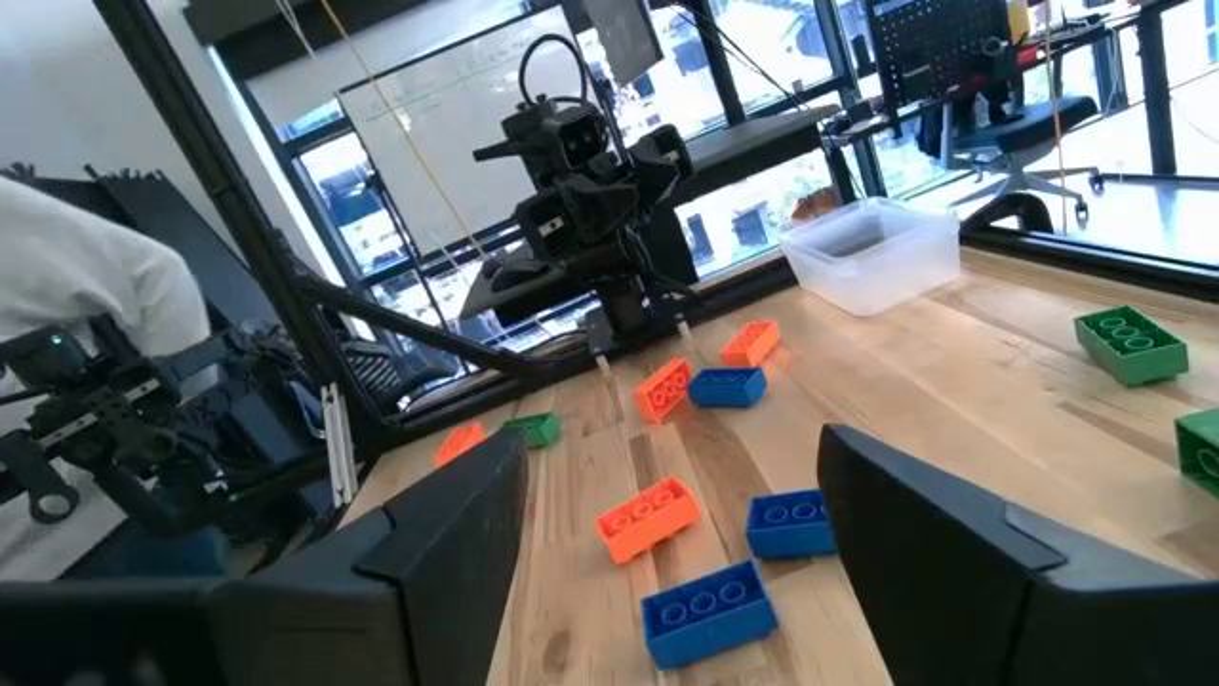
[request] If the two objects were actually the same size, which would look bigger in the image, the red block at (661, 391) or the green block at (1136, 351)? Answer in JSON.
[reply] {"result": "the green block"}
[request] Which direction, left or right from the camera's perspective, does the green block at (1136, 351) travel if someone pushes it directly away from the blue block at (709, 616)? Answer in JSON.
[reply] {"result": "right"}
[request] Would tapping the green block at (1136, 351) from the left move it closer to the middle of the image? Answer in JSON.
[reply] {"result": "no"}
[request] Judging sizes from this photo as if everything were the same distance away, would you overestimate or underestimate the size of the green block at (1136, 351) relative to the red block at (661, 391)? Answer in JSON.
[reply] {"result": "overestimate"}
